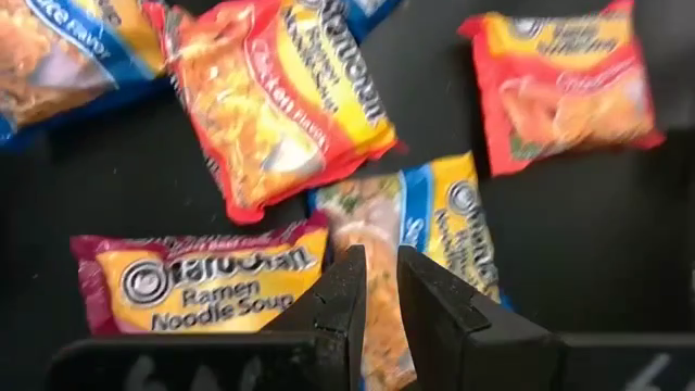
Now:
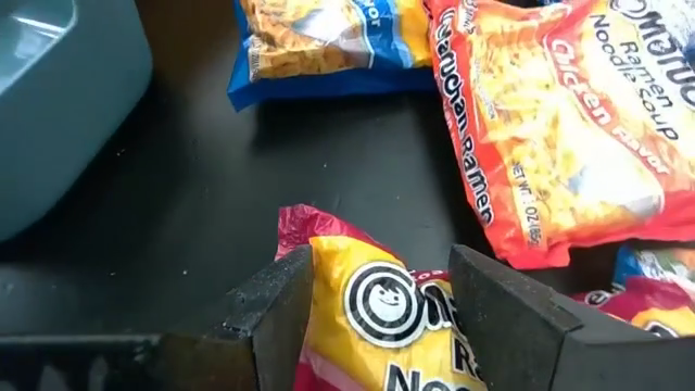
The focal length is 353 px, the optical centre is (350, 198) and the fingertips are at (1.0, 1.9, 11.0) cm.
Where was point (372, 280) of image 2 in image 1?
[135, 273]
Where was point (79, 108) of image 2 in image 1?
out of view
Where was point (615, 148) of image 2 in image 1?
[293, 130]
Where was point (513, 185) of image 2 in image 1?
[229, 174]
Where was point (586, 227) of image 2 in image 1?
[274, 191]
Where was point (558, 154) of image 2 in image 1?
[255, 146]
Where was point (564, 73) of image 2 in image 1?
[260, 72]
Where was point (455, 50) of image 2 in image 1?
[176, 72]
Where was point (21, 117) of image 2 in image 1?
out of view
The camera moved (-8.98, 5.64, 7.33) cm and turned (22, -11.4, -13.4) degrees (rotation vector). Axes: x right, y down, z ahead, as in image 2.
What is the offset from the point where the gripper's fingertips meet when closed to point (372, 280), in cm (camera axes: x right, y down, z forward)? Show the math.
In image 1: (135, 273)
Lens distortion: small
Without the rotation = (135, 273) rotated by (-22, 11.4, 13.4) degrees = (173, 367)
Shift in x = 173 − 372 = -199 px
Pixels from centre = 173 − 350 = -177 px
Depth = (focal length × move right − pixels from centre × move ahead) ÷ shift = (353 × (-8.98) − (-177) × 7.33) ÷ (-199) = (-3169.94 − (-1297.41)) ÷ (-199) = -1872.53 ÷ (-199) = 9.4 cm
Right of the camera = (x − centre x) × depth ÷ focal length = (372 − 350) × 9.4 ÷ 353 = 0.6 cm
Down from the camera = (y − centre y) × depth ÷ focal length = (280 − 198) × 9.4 ÷ 353 = 2.2 cm
From the fingertips = (right, down, depth) − fingertips = (0.6, 2.2, 9.4) − (1.0, 1.9, 11.0) = (-0.4, 0.3, -1.6) cm
Between the fingers? yes
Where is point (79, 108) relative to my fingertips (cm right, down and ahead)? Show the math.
In image 1: out of view, so can't triangulate
Depth by eye ≈ 13.1 cm
Right of the camera ≈ -10.2 cm
Down from the camera ≈ -3.4 cm
From the fingertips = (right, down, depth) − fingertips = (-10.2, -3.4, 13.1) − (1.0, 1.9, 11.0) = (-11.2, -5.3, 2.1) cm
Between the fingers? no
